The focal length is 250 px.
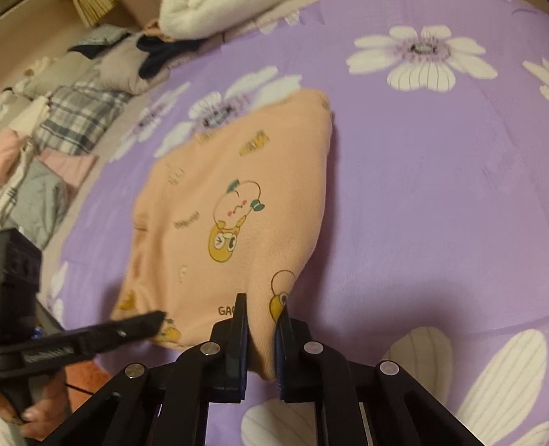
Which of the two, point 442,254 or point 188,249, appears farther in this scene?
point 188,249

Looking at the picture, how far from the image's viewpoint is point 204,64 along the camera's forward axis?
0.574m

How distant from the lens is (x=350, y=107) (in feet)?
0.756

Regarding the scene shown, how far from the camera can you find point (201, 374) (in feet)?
0.207

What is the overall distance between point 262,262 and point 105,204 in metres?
0.390

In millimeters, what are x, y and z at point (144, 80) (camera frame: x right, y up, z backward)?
(-458, 529, -701)

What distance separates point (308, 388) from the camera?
0.212ft

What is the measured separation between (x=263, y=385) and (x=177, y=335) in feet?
0.211

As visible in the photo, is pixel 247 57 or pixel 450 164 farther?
pixel 247 57

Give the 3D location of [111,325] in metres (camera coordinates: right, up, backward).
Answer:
(-0.110, -0.068, -0.131)

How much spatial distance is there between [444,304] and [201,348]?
0.129 meters

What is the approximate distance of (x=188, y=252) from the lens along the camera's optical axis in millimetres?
160

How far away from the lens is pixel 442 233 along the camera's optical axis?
133 mm

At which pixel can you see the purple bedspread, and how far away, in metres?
(440, 202), 0.143 metres

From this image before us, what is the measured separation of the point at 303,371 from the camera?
0.070 m

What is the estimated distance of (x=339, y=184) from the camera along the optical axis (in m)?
0.184

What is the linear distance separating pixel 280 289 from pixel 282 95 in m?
0.280

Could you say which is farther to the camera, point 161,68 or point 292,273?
point 161,68
